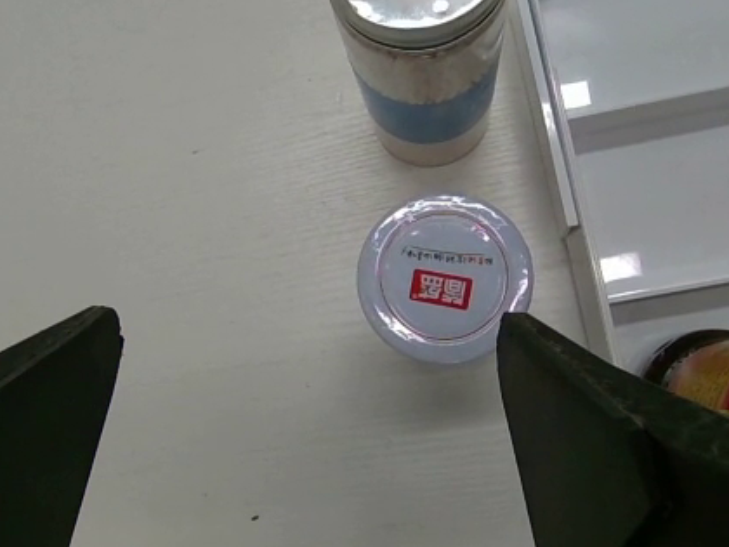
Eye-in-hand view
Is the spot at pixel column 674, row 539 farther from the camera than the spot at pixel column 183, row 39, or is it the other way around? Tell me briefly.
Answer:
The spot at pixel column 183, row 39 is more distant.
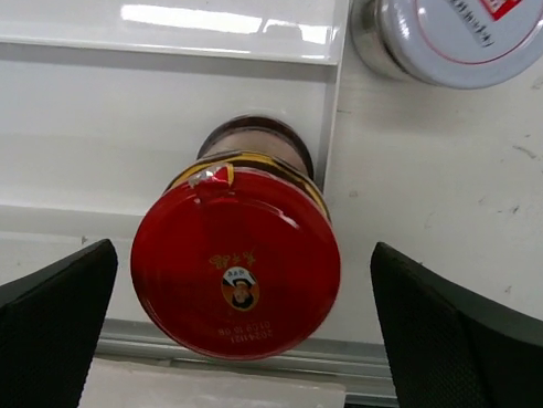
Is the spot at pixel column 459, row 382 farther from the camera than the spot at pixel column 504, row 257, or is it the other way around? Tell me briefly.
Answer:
The spot at pixel column 504, row 257 is more distant.
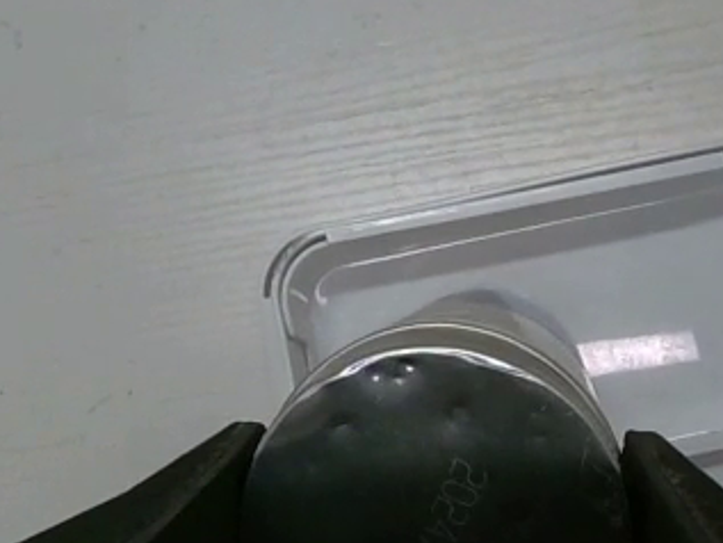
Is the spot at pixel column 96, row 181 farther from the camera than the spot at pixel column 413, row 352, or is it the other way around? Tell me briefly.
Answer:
The spot at pixel column 96, row 181 is more distant.
